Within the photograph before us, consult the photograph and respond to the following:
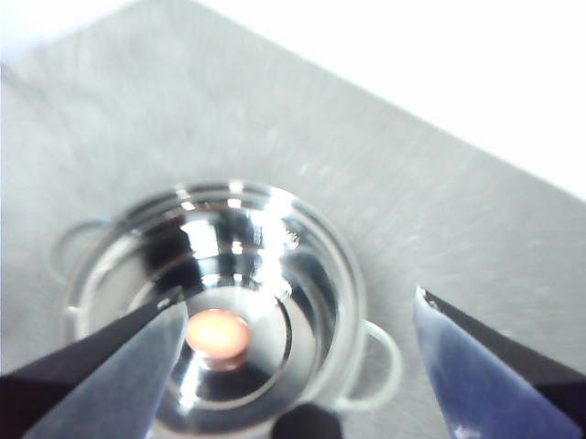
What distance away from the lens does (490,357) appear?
85mm

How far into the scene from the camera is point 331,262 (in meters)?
0.358

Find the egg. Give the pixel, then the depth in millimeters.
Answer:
[217, 334], 387 millimeters

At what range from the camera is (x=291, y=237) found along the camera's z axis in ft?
1.267

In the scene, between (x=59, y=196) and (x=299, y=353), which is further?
(x=59, y=196)

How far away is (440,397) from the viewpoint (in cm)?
10.0

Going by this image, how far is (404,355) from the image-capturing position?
0.450 m

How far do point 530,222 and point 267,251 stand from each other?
1.248 ft

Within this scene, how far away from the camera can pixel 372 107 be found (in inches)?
26.47

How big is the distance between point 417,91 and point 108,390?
0.668m

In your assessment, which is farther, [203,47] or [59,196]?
[203,47]

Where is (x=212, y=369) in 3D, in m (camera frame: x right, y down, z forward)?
(-0.083, 0.143, 0.393)

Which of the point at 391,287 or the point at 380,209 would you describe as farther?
the point at 380,209

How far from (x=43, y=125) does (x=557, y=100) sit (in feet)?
2.318

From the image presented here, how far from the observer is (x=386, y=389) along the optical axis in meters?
0.428

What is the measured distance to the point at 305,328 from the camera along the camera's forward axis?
1.377 feet

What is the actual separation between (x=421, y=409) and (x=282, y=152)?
37.5 cm

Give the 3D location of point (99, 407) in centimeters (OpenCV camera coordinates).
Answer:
(-3.6, 3.4, 7.4)
